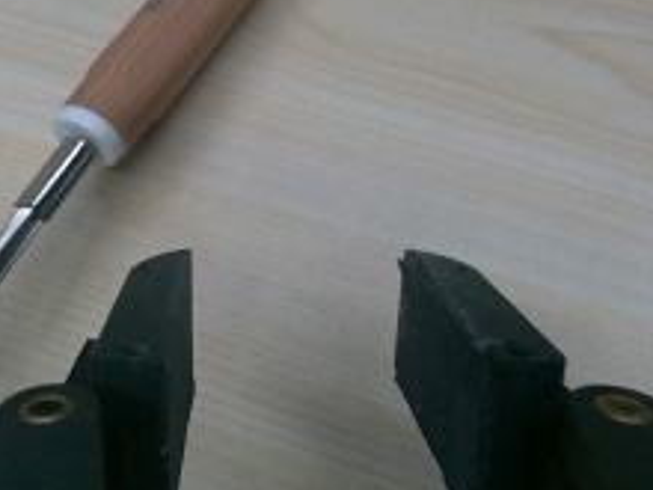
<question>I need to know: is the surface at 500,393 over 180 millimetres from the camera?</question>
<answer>nope</answer>
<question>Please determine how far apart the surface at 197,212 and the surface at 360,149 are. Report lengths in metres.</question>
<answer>~0.042 metres</answer>
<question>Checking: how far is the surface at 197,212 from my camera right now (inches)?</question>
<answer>6.0 inches, roughly.</answer>
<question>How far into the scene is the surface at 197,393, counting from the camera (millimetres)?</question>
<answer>134 millimetres from the camera.</answer>
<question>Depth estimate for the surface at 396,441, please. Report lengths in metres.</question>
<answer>Close to 0.130 metres.</answer>
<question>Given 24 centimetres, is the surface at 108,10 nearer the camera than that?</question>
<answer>yep</answer>
